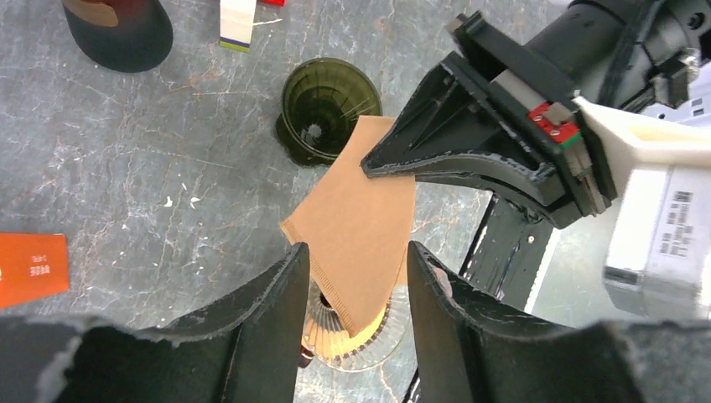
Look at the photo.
* **estimated 3D distance, the surface at column 660, row 52 to the surface at column 382, row 210:** 144 millimeters
* **the surface at column 382, row 210 depth value:** 216 millimeters
* **nearer to lens (the surface at column 651, row 332 / the surface at column 660, row 52):** The surface at column 651, row 332
* **proximity winner the surface at column 620, row 124 vs the surface at column 252, row 45:** The surface at column 620, row 124
* **estimated 3D distance, the surface at column 121, row 138 to the surface at column 651, row 332:** 437 millimeters
* **the surface at column 23, row 47 depth estimate:** 346 millimeters
* **the surface at column 121, row 138 observed depth:** 367 millimeters
* **the surface at column 252, row 45 ↔ the surface at column 620, row 124 distance:** 407 millimeters
